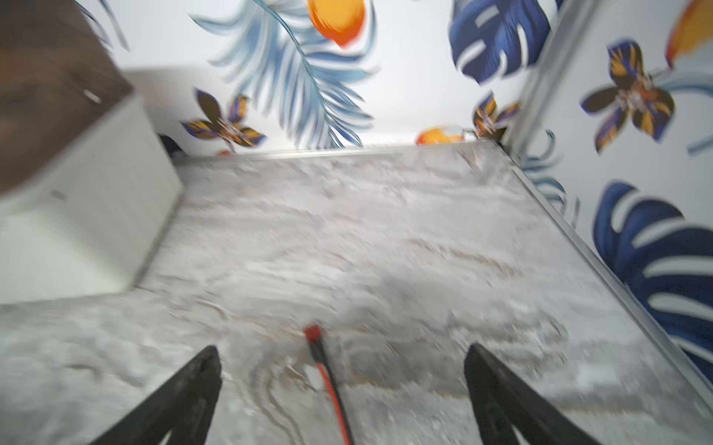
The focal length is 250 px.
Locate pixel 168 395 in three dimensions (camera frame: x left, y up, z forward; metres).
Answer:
(0.050, -0.047, 0.070)

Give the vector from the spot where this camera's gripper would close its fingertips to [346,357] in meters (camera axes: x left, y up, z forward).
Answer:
(0.000, -0.064, 0.123)

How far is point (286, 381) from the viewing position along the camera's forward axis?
0.207 m

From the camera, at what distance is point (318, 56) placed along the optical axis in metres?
0.370

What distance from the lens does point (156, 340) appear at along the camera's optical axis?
0.231m

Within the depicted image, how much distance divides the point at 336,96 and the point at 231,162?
0.210 meters

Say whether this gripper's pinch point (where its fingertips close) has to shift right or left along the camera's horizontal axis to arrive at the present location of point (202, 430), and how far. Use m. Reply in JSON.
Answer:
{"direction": "left", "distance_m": 0.048}

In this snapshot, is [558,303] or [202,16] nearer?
[558,303]

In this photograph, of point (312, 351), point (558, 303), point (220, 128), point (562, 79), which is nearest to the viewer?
point (312, 351)

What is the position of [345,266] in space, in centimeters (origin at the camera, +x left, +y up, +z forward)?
(0.0, -5.1, 28.4)

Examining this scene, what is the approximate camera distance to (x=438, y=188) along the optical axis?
14.95 inches

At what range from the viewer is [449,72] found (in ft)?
1.290

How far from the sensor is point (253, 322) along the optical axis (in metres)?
0.241

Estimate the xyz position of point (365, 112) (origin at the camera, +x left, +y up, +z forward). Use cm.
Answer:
(-3.3, 16.7, 42.6)

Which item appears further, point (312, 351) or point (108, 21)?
point (108, 21)

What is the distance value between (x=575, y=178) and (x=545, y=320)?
184mm

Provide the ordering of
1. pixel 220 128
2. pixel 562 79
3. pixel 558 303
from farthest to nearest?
pixel 220 128 → pixel 562 79 → pixel 558 303

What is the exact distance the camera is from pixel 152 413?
64 millimetres

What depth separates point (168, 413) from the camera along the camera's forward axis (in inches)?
2.67

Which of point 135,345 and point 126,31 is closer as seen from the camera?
point 135,345

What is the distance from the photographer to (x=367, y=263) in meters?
0.287

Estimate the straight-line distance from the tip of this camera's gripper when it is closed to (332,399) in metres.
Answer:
0.131

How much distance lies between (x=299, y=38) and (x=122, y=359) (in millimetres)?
402

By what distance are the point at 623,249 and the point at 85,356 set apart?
1.753 feet

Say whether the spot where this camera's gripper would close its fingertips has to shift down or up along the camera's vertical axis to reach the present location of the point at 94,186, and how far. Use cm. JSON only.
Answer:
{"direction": "up", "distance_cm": 7.7}

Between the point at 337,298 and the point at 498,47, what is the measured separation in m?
0.408

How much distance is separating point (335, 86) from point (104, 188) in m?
0.316
